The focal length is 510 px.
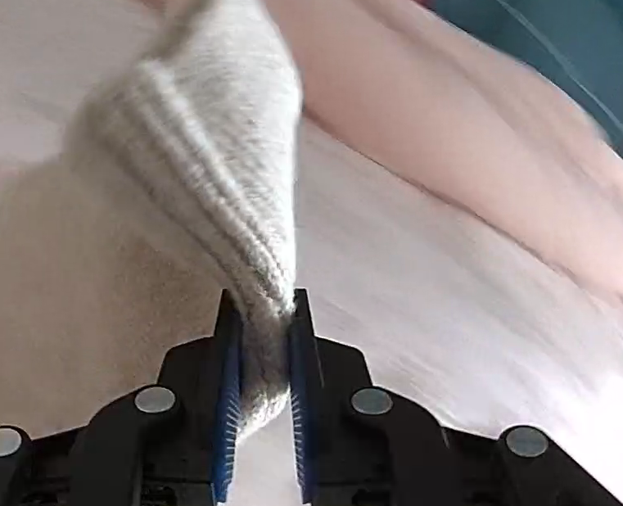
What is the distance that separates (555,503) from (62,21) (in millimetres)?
561

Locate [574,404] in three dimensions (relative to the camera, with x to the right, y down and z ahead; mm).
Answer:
(387, 235, 652)

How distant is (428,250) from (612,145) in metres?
1.43

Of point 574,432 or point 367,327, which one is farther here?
point 574,432

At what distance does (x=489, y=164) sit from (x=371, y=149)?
0.22m

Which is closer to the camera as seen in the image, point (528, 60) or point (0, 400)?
point (0, 400)

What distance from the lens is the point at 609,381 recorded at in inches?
31.87

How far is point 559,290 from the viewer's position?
0.91m

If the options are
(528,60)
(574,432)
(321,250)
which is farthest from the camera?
(528,60)

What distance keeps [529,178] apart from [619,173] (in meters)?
0.57

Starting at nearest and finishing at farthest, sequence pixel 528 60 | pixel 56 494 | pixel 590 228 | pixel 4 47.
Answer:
pixel 56 494, pixel 4 47, pixel 590 228, pixel 528 60

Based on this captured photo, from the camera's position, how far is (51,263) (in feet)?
0.85

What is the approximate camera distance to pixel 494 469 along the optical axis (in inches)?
2.78

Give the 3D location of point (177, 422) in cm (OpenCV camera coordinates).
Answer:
(-2.1, 2.7, 7.5)

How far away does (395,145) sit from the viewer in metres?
0.73

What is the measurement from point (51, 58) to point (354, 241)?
364 millimetres

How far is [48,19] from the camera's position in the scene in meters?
0.43

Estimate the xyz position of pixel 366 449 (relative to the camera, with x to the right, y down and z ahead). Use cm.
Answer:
(0.9, 3.1, 7.5)

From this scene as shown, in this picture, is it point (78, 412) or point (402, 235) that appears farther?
point (402, 235)

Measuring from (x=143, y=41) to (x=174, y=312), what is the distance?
0.48 meters

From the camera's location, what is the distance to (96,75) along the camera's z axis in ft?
1.42

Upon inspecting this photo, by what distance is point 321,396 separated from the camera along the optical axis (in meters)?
0.08

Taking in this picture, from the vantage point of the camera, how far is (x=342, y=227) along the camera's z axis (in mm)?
552
